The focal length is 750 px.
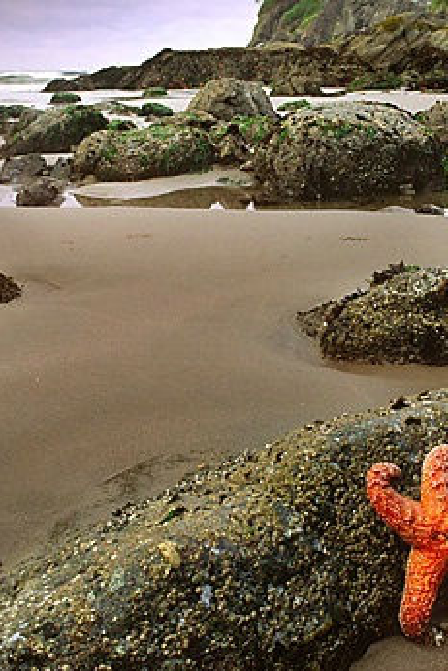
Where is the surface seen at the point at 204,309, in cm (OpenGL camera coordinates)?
(-11, 15, -439)

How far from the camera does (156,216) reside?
7.31m

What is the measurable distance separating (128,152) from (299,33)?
5484 cm

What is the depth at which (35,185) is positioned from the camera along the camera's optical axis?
9349 mm

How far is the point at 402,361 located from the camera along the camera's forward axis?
355 cm

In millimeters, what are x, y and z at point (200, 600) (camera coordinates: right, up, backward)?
(-51, -590, -1668)

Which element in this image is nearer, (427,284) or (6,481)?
(6,481)

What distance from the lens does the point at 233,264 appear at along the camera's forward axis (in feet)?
17.6

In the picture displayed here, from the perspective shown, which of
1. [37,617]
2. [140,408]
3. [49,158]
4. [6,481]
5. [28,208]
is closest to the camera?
[37,617]

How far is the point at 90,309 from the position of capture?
4443 millimetres

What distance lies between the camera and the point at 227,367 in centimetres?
352

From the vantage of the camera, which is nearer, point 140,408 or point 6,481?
point 6,481

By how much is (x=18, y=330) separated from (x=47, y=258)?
5.53 feet

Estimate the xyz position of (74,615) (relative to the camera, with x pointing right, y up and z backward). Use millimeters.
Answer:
(-317, -598, -1611)

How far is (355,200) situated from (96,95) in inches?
1175

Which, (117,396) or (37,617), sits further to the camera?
(117,396)

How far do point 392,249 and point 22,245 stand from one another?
2.93 meters

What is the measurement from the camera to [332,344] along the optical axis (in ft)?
12.1

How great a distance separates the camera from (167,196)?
8916 mm

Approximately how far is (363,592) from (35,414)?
66.0 inches

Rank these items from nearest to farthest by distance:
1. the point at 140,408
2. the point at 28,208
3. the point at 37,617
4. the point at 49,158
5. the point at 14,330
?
the point at 37,617 → the point at 140,408 → the point at 14,330 → the point at 28,208 → the point at 49,158

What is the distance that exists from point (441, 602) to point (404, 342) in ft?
5.73

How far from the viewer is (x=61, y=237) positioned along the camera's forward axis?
250 inches
